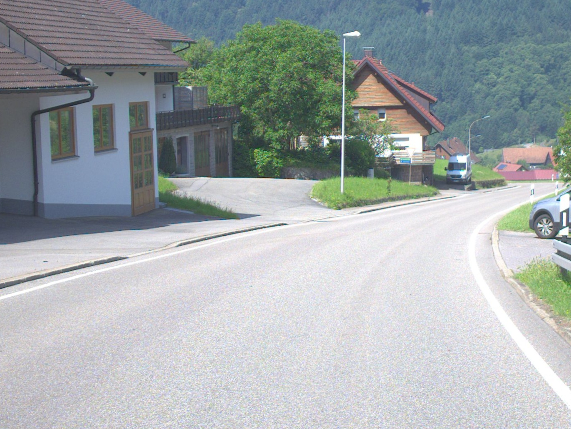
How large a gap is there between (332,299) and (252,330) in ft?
12.9

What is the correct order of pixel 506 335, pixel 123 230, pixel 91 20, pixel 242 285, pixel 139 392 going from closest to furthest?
pixel 139 392
pixel 506 335
pixel 242 285
pixel 123 230
pixel 91 20

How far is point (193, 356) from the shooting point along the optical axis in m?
12.5

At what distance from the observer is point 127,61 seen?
43.2 meters

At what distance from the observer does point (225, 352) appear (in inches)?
511

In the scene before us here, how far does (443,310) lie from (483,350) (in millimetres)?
3978

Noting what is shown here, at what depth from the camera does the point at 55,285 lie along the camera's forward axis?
20.6m

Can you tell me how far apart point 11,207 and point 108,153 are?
538cm

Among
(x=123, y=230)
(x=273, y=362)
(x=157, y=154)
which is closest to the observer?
(x=273, y=362)

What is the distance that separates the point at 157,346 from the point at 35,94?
70.5 ft

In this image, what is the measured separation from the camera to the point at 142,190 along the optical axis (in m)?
48.3

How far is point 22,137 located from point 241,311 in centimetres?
2423

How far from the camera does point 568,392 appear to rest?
10620mm

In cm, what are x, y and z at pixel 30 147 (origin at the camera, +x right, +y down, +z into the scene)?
(-710, -186, 3989)

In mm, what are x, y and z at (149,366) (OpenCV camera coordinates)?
(-1142, 1264, 11997)

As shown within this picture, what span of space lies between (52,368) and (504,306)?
7.68 m

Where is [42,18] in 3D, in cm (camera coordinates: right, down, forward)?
(-703, -563, 4139)

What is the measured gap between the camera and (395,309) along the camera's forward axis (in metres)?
17.3

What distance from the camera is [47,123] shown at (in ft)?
130

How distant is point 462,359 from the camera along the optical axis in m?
12.5

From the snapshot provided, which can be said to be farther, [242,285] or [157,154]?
[157,154]

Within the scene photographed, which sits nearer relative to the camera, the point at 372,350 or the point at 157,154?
the point at 372,350

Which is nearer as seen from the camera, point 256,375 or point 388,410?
point 388,410
